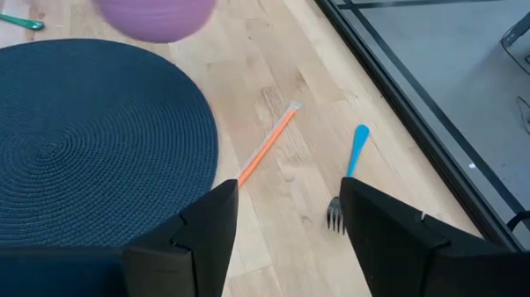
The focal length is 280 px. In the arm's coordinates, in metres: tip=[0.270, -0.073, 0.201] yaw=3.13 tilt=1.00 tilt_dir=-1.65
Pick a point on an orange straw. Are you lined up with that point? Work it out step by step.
Orange straw: pixel (267, 145)
Spot straight below the gripper: (249, 285)
Error right in the picture ≈ 0.018 m
Error up in the picture ≈ 0.164 m
Picture right, in the arm's axes = (cos(yaw), sin(yaw)) = (cos(3.13), sin(3.13)) = (-1.000, 0.012)
Picture up, in the arm's axes = (-sin(yaw), cos(yaw)) = (-0.012, -1.000)
Move = error right × picture right + error up × picture up = 0.018 × (-1.000, 0.012) + 0.164 × (-0.012, -1.000) = (-0.020, -0.164) m
Target = tip + move = (0.270, -0.073) + (-0.020, -0.164) = (0.250, -0.237) m
Length of the move = √((-0.020)² + (-0.164)²) = 0.165 m
Lined up (within 0.02 m)? 0.165 ≥ 0.02, so no
